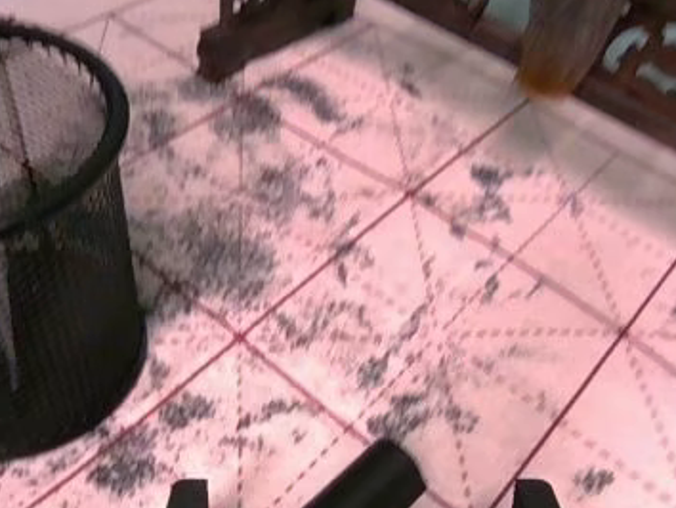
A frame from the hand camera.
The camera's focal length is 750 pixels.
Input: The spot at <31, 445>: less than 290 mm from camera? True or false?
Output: true
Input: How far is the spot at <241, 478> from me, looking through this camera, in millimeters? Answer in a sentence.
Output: In camera coordinates, the spot at <241, 478> has a depth of 228 mm.
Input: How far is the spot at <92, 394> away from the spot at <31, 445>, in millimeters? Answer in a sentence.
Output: The vector from the spot at <92, 394> to the spot at <31, 445> has a length of 23 mm.
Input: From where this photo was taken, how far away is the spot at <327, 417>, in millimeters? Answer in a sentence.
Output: Measured from the camera, the spot at <327, 417> is 245 mm away.
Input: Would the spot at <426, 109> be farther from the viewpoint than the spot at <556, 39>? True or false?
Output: true
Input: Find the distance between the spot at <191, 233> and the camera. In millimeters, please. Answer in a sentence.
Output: In this image, the depth of the spot at <191, 233> is roughly 294 mm.
